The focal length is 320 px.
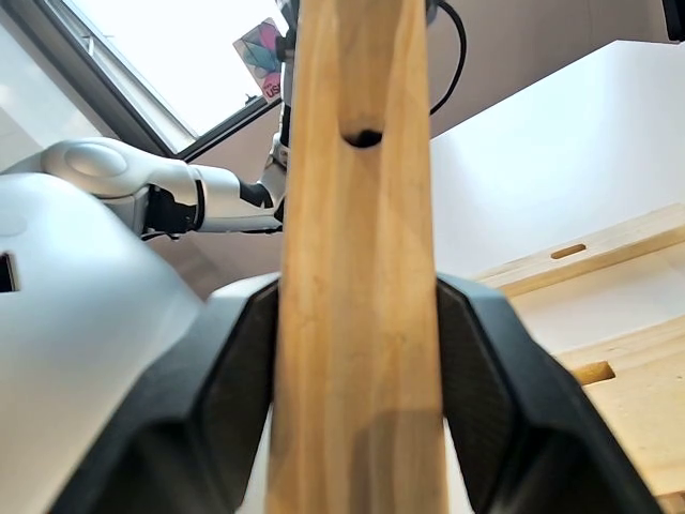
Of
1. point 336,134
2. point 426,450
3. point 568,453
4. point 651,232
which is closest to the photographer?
point 568,453

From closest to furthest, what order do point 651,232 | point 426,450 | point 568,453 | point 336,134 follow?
point 568,453 → point 426,450 → point 336,134 → point 651,232

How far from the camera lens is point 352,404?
7.7 cm

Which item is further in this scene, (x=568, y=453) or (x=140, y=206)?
(x=140, y=206)

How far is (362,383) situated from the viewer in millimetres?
78

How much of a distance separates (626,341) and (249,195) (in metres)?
0.417

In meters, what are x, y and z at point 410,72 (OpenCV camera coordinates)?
(0.019, -0.060, 0.098)

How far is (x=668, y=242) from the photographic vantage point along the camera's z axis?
0.955 feet

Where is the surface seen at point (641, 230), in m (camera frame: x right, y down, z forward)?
(0.272, -0.038, 0.299)

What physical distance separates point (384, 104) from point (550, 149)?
0.527m

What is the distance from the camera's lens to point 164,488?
0.056 meters

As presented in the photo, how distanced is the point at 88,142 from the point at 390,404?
0.392 metres

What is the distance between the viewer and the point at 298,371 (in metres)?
0.079

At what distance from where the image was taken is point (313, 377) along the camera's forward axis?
3.10 inches

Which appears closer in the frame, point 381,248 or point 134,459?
point 134,459

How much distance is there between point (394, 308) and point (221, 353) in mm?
42

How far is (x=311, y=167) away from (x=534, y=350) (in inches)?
2.82

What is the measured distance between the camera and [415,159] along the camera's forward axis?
9.4cm

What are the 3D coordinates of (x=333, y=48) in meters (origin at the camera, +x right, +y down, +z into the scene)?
(-0.004, -0.069, 0.101)

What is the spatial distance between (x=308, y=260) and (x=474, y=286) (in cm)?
4.3

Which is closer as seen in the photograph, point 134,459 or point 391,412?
point 134,459

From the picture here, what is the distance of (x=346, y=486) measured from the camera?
0.075m

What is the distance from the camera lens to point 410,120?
0.314 feet
